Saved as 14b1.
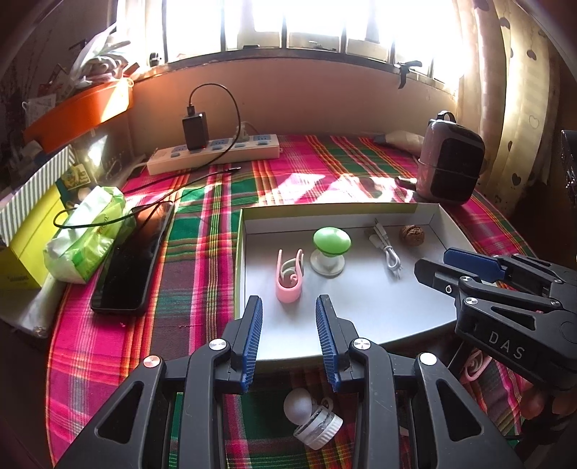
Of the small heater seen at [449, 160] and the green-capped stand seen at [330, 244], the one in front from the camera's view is the green-capped stand.
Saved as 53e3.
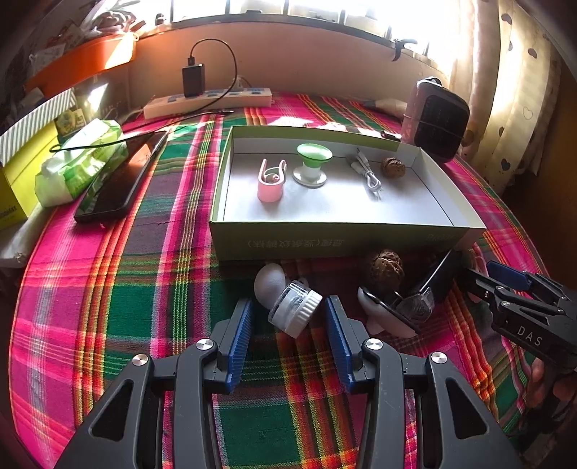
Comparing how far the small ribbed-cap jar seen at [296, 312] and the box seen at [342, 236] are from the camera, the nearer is the small ribbed-cap jar.
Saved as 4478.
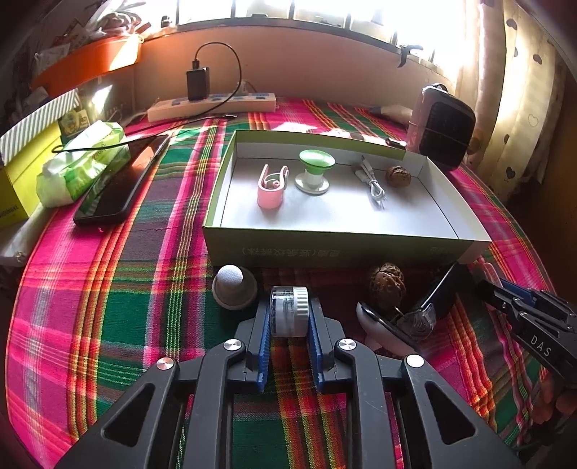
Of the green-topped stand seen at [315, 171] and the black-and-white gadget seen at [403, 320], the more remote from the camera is the green-topped stand.
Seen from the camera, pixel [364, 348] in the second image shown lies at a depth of 7.6 cm.
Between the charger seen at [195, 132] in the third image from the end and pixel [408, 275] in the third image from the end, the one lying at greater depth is the charger seen at [195, 132] in the third image from the end.
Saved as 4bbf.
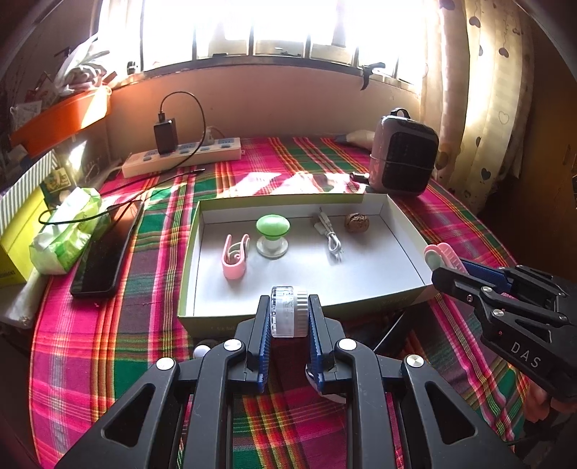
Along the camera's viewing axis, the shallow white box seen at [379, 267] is 22.6 cm out.
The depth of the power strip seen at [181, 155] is 36.2 cm.
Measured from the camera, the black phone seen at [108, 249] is 20.6 cm away.
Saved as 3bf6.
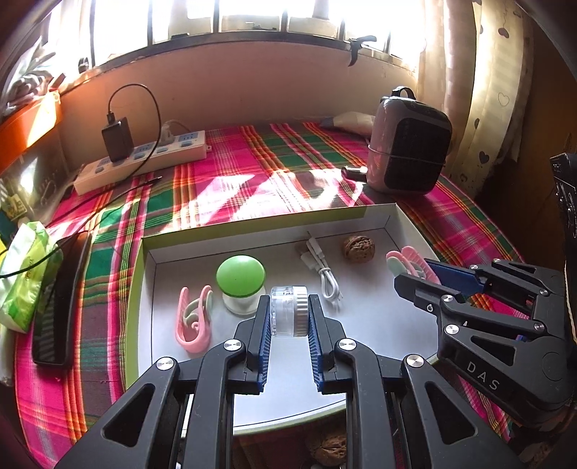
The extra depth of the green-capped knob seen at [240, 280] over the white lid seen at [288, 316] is 4.2 cm.
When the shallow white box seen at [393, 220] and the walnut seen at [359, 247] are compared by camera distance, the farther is the shallow white box.
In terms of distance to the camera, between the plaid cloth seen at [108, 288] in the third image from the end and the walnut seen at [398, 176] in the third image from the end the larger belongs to the walnut.
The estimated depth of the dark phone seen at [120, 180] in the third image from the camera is 18.2 cm.
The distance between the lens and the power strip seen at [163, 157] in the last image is 28.1 cm.
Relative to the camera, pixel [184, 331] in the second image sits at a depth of 11.2 cm.
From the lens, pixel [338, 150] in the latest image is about 36.4 cm away.
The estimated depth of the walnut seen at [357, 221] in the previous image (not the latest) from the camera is 24.7 cm.
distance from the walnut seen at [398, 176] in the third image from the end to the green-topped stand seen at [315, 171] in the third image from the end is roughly 10.1 cm
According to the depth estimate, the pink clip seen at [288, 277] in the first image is 18.5 cm from the camera.
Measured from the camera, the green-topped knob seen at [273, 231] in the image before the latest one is 20.9 cm away.
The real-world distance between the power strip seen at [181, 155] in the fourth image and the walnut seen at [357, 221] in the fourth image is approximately 33.8 cm.
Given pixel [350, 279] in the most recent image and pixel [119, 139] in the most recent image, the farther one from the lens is pixel [119, 139] in the most recent image.
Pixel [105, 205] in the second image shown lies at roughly 15.3 cm from the camera.
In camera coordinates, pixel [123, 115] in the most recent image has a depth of 30.8 cm.
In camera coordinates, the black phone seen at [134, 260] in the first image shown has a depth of 19.6 cm.
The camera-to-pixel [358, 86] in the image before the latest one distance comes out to 46.7 cm.
